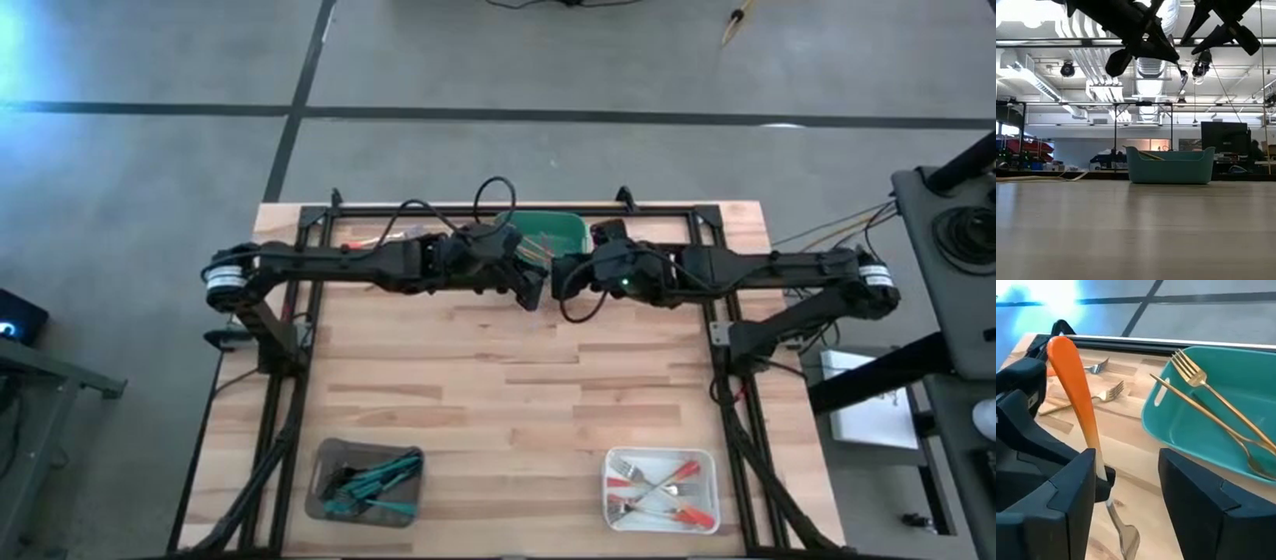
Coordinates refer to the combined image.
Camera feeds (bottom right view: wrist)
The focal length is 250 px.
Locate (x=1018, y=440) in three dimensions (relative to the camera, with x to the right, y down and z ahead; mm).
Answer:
(-67, 12, 139)

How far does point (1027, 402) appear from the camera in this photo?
0.154 m

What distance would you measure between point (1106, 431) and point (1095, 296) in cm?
222.6

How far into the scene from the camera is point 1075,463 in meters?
0.084

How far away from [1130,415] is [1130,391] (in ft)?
0.175

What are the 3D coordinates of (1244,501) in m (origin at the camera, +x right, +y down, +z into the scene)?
(0.028, 0.021, 0.068)

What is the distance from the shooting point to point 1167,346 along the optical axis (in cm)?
48.6

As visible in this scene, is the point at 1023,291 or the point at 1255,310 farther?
the point at 1023,291

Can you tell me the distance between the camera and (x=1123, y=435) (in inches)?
17.39

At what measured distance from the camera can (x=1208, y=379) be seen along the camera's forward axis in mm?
398

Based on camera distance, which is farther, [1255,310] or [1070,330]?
[1255,310]

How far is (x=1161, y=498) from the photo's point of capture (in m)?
0.366

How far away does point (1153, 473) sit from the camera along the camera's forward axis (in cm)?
38.8

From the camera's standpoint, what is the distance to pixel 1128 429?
1.455ft

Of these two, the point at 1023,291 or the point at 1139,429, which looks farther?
the point at 1023,291

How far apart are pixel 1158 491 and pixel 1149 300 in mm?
1889

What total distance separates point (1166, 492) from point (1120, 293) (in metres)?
2.352
